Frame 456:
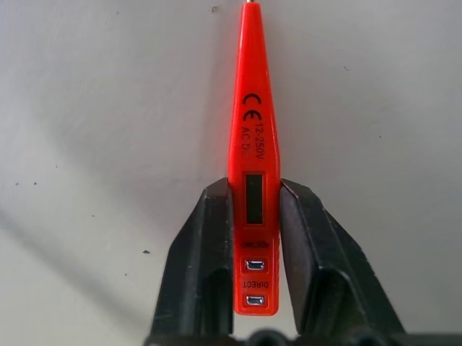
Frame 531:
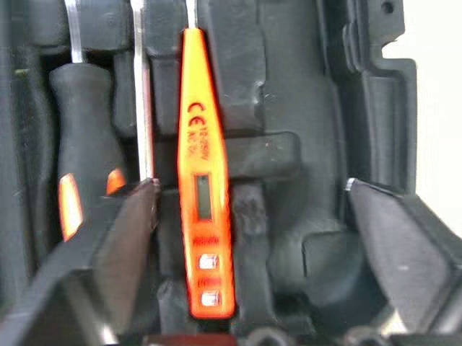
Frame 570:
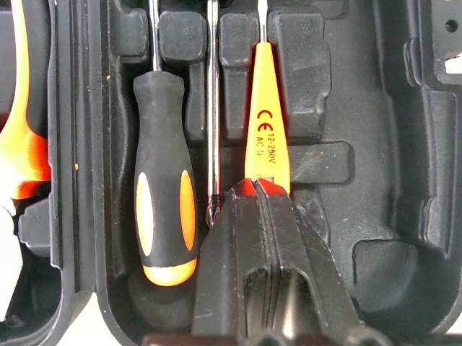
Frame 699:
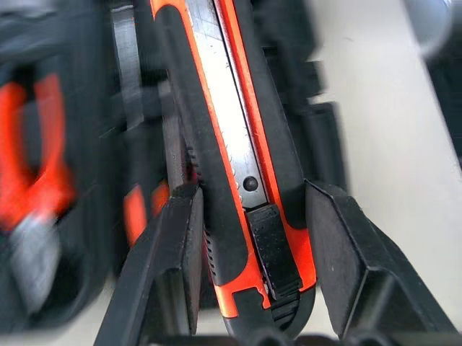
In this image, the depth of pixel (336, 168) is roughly 0.156 m.
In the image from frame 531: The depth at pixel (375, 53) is 0.099 m.
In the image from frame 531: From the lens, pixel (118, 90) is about 0.102 m away.
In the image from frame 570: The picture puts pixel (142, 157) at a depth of 0.104 m.
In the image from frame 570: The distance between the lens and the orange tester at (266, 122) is 0.107 m.
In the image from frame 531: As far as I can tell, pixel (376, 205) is 0.089 m from the camera.
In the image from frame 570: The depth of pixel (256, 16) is 0.110 m.
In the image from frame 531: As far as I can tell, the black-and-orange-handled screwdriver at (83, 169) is 0.095 m from the camera.
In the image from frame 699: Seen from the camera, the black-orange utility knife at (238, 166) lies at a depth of 0.105 m.
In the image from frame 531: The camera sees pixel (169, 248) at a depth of 0.105 m.
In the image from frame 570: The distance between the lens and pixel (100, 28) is 0.102 m.
